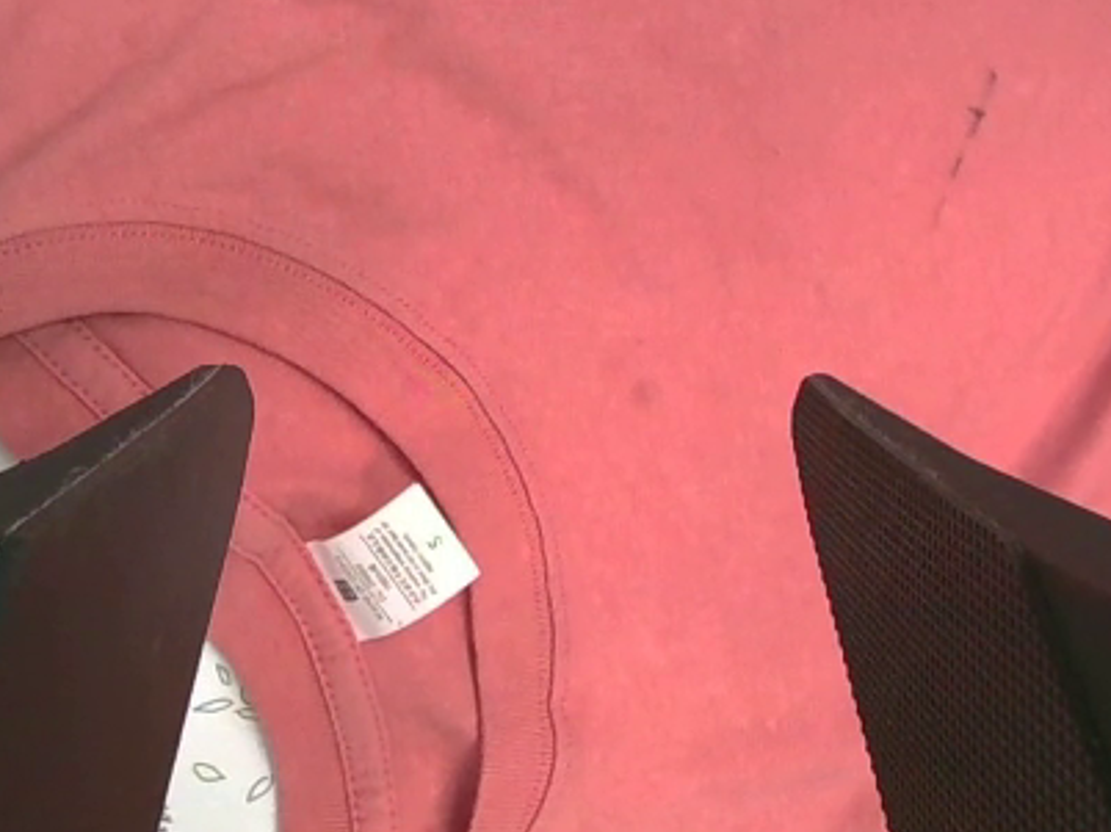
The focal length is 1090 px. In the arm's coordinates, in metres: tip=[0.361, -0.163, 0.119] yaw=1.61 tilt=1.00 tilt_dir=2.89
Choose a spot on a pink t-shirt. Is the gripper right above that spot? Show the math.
Pink t-shirt: pixel (534, 26)
Going straight down, the gripper lands at: (336, 369)
Gap right in the image ≈ 0.046 m
Gap up in the image ≈ 0.081 m
Image right, in the arm's axes = (cos(yaw), sin(yaw)) = (cos(1.61), sin(1.61)) = (-0.039, 0.999)
Image up, in the arm's axes = (-sin(yaw), cos(yaw)) = (-0.999, -0.039)
Move = gap right * image right + gap up * image up = 0.046 * (-0.039, 0.999) + 0.081 * (-0.999, -0.039) = (-0.083, 0.043) m
New position = tip + move = (0.361, -0.163) + (-0.083, 0.043) = (0.278, -0.120) m
Distance to move = sqrt((-0.083)^2 + 0.043^2) = 0.093 m
Lined up (within 0.02 m)? 0.093 >= 0.02, so no
